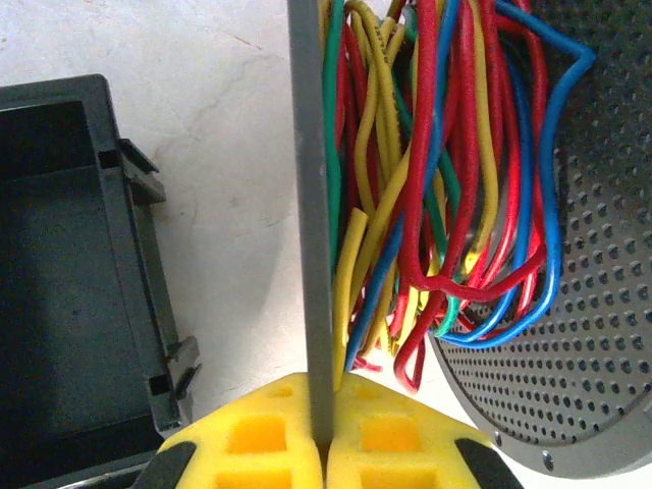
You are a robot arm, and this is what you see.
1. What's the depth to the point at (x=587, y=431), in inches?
The camera is 4.4in from the point at (x=587, y=431).
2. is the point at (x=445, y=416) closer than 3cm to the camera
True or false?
false
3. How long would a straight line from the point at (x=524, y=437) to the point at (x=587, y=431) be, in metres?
It's about 0.029m.
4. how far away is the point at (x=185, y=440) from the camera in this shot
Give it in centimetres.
Somewhere near 6.4cm.
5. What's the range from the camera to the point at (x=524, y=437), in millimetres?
Looks like 137mm.
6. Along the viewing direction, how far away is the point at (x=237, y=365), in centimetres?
23.3cm or so.
